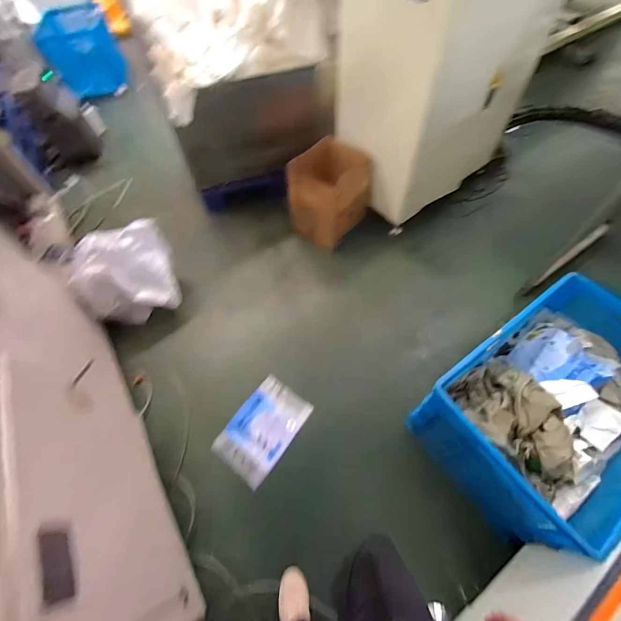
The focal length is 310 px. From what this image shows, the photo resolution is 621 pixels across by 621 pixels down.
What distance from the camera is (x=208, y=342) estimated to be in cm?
172.4

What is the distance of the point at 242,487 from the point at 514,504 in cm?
99.3

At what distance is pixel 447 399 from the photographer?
990mm

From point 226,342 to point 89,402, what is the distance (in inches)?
28.91

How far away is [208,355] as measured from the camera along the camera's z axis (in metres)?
1.679

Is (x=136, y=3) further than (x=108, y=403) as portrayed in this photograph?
Yes

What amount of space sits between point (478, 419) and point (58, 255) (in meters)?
2.500

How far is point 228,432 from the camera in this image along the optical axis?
1.394m

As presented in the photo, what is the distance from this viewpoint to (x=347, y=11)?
1.396m

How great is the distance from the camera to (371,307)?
2.065 meters

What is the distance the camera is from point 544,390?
1120 mm

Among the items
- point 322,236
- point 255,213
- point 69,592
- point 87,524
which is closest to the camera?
point 69,592

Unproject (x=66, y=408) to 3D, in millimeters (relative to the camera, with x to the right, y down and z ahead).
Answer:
(-702, 281, 905)

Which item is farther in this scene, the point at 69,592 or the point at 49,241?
the point at 49,241

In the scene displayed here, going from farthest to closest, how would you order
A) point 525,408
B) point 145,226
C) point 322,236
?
point 322,236
point 145,226
point 525,408

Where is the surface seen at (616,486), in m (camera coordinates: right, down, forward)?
(0.894, 0.515, 0.921)

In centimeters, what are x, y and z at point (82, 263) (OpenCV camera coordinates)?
(-112.4, -22.9, 155.0)

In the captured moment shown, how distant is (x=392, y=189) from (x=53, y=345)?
1745 mm

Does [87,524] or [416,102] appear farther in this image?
[416,102]

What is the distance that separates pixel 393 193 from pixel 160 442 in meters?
1.772

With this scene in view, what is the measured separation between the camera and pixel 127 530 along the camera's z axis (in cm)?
90.1

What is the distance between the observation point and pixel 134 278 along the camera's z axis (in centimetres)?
160.5

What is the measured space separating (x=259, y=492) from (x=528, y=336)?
1.309m
